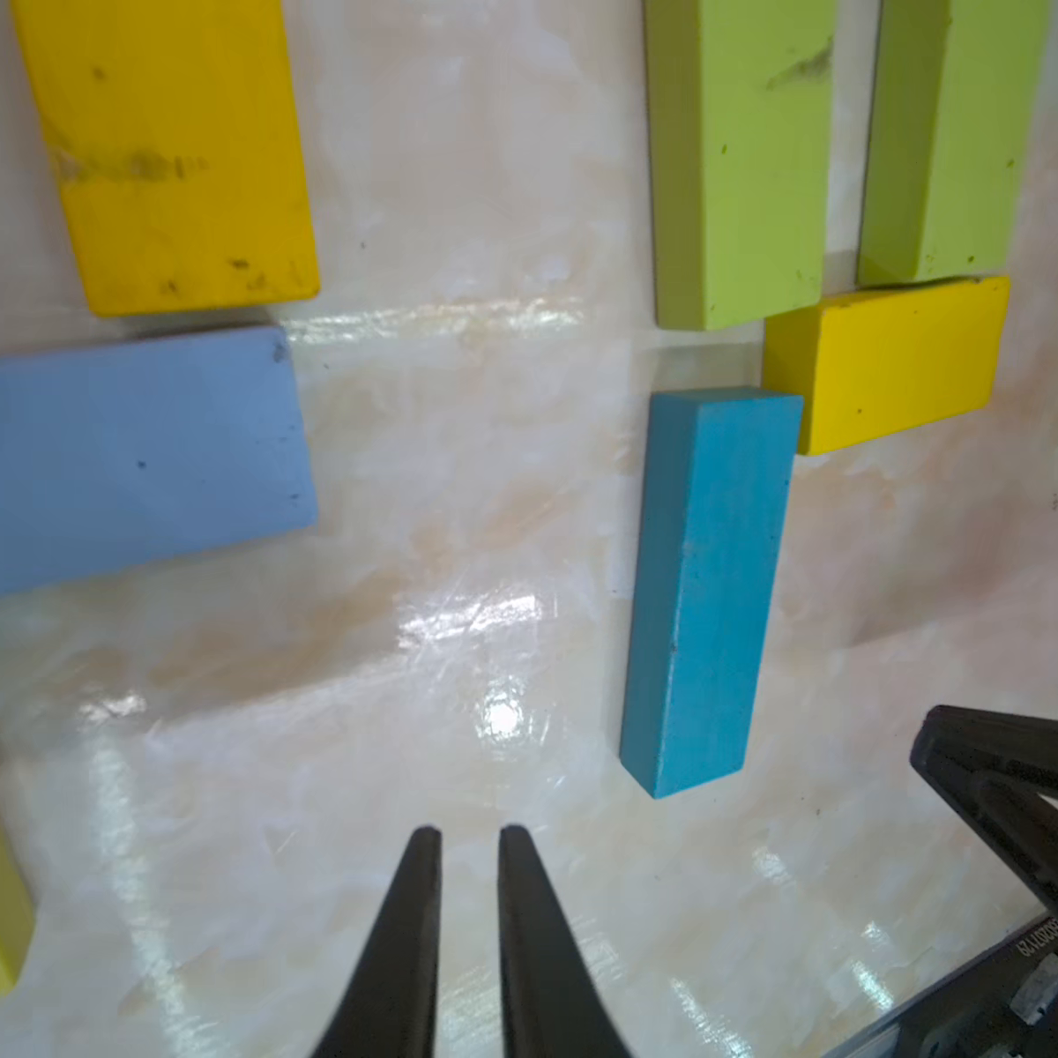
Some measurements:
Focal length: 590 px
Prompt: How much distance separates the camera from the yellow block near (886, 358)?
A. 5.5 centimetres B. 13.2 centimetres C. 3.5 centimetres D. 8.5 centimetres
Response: B. 13.2 centimetres

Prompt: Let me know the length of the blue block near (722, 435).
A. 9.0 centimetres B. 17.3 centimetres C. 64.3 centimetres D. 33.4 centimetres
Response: A. 9.0 centimetres

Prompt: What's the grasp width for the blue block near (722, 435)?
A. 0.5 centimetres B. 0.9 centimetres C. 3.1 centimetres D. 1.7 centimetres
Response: C. 3.1 centimetres

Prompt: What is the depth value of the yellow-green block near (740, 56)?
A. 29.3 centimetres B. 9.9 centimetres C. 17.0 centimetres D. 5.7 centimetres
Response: B. 9.9 centimetres

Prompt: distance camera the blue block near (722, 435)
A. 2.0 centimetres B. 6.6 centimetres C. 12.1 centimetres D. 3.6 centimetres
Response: C. 12.1 centimetres

